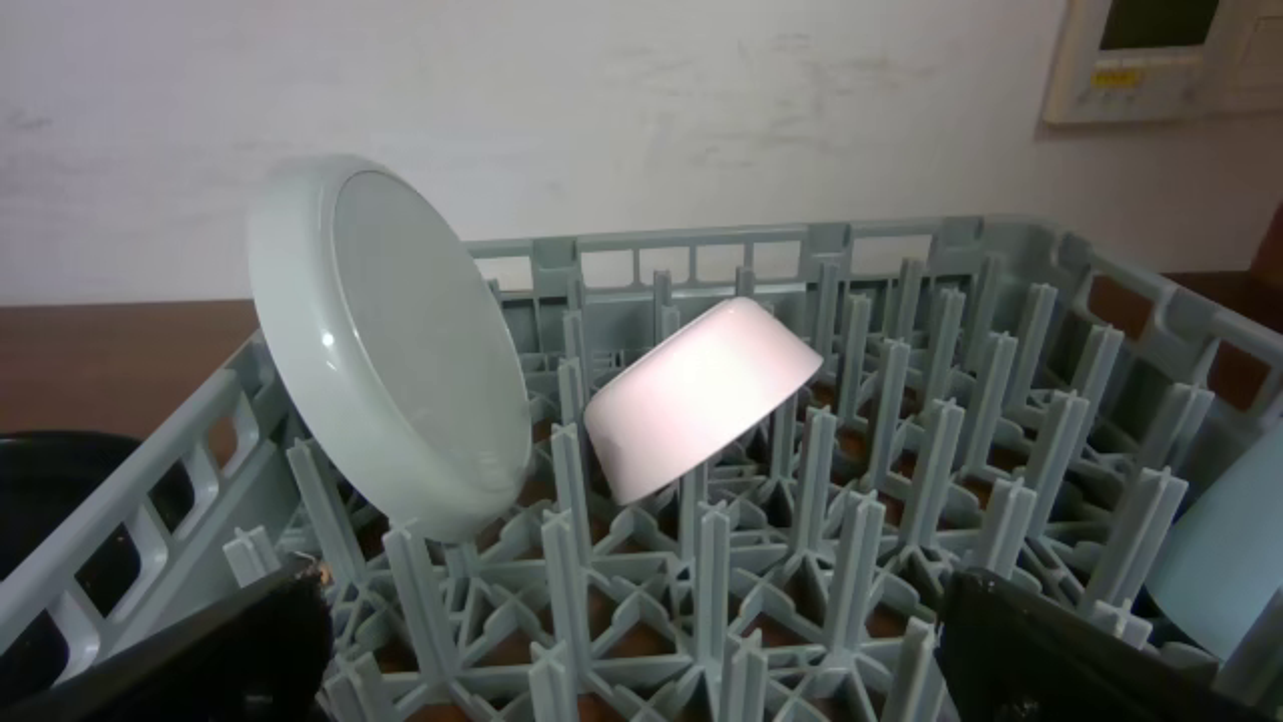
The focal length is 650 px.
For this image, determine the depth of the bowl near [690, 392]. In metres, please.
0.267 m
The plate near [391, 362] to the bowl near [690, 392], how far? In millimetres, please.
116 mm
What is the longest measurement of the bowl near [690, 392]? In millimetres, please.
103 mm
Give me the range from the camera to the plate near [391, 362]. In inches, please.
9.5 in
